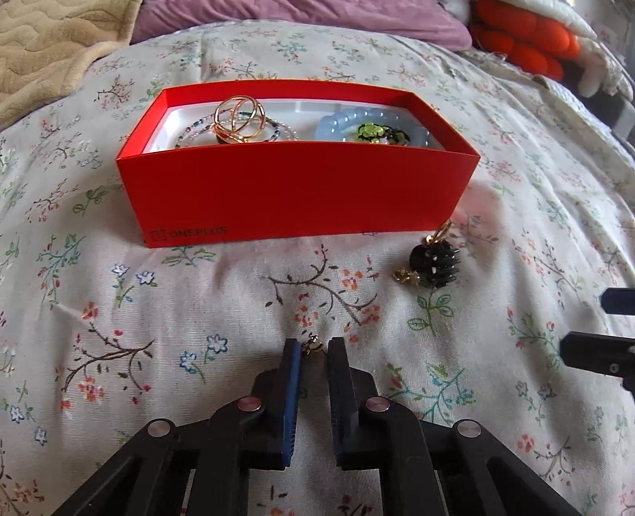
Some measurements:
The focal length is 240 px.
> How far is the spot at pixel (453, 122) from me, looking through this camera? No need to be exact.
26 cm from the camera.
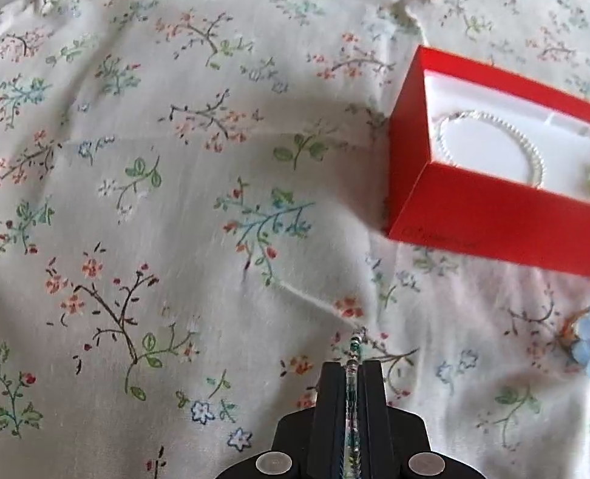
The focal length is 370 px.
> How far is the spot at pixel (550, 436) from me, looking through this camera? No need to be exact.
17 cm from the camera.
